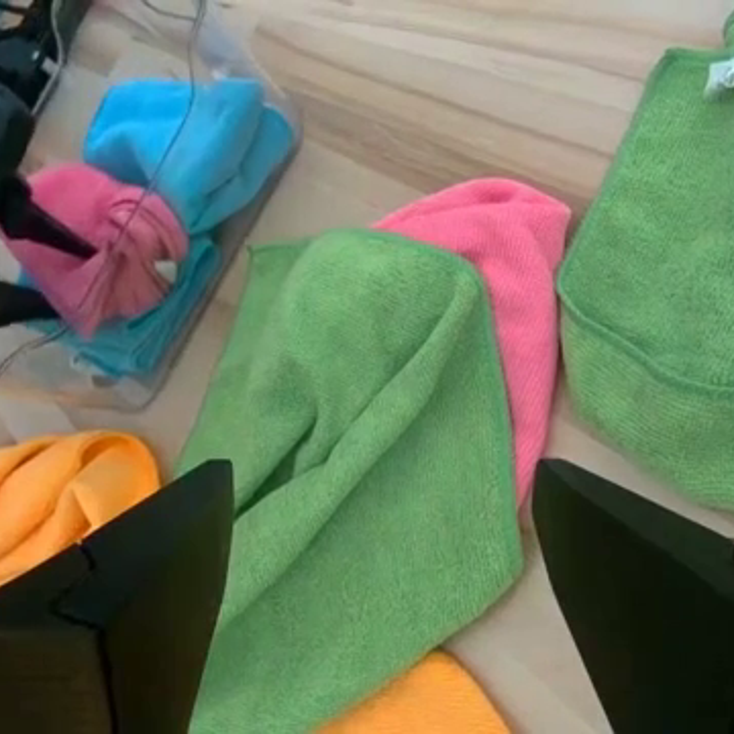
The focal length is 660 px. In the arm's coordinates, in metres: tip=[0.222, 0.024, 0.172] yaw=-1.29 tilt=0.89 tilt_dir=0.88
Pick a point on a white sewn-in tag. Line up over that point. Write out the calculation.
White sewn-in tag: at (730, 74)
Where the gripper would land: (626, 552)
Offset right in the image ≈ 0.068 m
Offset up in the image ≈ 0.188 m
Image right, in the arm's axes = (cos(yaw), sin(yaw)) = (cos(-1.29), sin(-1.29)) = (0.277, -0.961)
Image up, in the arm's axes = (-sin(yaw), cos(yaw)) = (0.961, 0.277)
Move = offset right × image right + offset up × image up = 0.068 × (0.277, -0.961) + 0.188 × (0.961, 0.277) = (0.200, -0.013) m
Target = tip + move = (0.222, 0.024) + (0.200, -0.013) = (0.422, 0.011) m
Length of the move = √(0.200² + (-0.013)²) = 0.200 m
Lined up before the move (within 0.02 m)? 0.200 ≥ 0.02, so no
